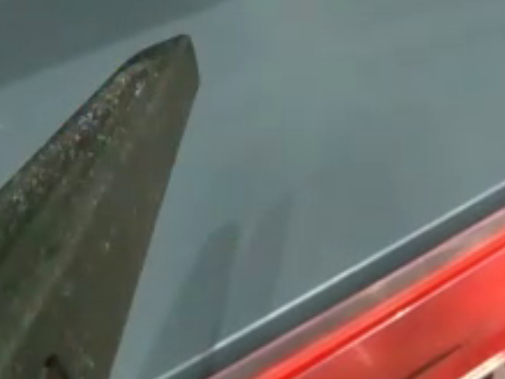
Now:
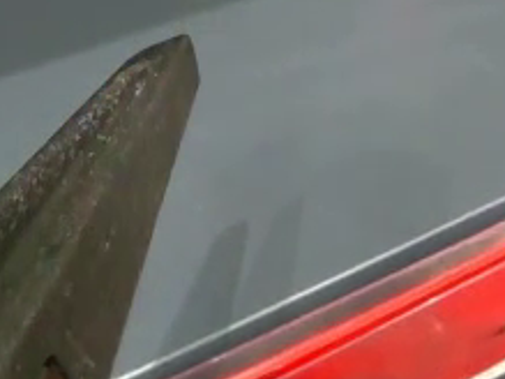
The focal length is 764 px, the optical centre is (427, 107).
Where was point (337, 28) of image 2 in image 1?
[210, 73]
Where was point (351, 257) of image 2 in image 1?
[217, 331]
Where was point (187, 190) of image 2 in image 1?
hidden
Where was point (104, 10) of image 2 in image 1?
out of view
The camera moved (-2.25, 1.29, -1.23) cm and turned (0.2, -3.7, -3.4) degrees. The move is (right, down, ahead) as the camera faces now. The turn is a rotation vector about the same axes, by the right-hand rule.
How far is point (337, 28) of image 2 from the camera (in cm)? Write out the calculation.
Same point in image 1: (210, 73)
Lens distortion: small
Without the rotation = (210, 73) rotated by (-0.2, 3.7, 3.4) degrees = (265, 65)
Parallax in x = 265 - 337 = -72 px
Pixels from centre = 265 - 427 = -162 px
Depth = (focal length * move right - pixels from centre * move ahead) / parallax = (764 * (-2.25) - (-162) * (-1.23)) / (-72) = (-1719 - 199.26) / (-72) = -1918.26 / (-72) = 26.6 cm
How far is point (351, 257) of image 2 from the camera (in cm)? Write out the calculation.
Same point in image 1: (217, 331)
Lens distortion: small
Without the rotation = (217, 331) rotated by (-0.2, 3.7, 3.4) degrees = (256, 319)
Parallax in x = 256 - 351 = -95 px
Pixels from centre = 256 - 427 = -171 px
Depth = (focal length * move right - pixels from centre * move ahead) / parallax = (764 * (-2.25) - (-171) * (-1.23)) / (-95) = (-1719 - 210.33) / (-95) = -1929.33 / (-95) = 20.3 cm
